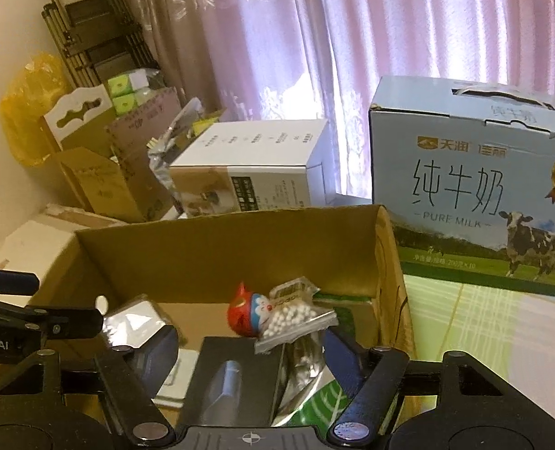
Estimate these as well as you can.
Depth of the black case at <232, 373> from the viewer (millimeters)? 266 mm.
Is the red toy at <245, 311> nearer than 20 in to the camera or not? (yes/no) Yes.
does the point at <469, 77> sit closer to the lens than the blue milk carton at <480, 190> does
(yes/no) No.
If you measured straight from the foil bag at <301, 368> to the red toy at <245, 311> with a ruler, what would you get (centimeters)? 7.3 cm.
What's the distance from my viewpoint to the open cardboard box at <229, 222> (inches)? 12.2 in.
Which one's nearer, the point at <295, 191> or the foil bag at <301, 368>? The foil bag at <301, 368>.
